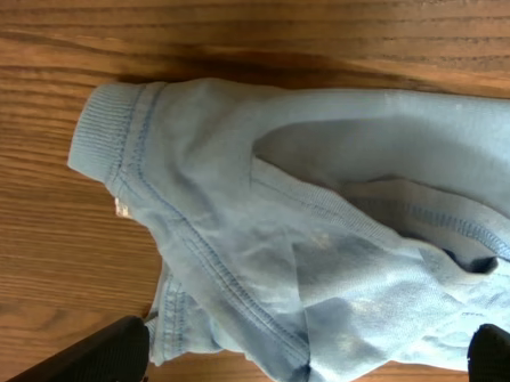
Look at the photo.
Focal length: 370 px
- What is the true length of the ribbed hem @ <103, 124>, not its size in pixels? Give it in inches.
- Best guess, 1.5 inches.
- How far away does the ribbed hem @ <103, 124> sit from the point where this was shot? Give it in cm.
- Somewhere near 14.1 centimeters.
